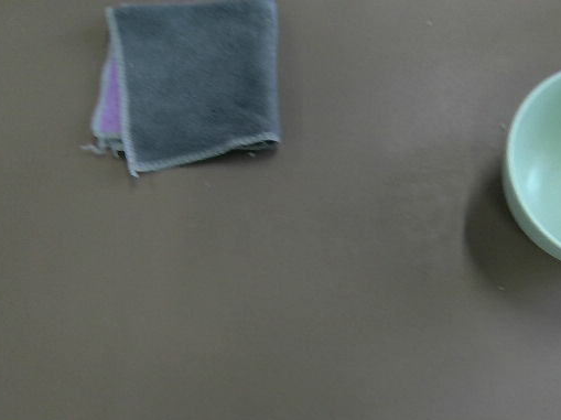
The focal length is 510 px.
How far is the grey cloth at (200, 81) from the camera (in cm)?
36.4
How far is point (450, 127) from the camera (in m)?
0.366
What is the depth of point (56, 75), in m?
0.375
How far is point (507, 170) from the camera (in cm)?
29.6
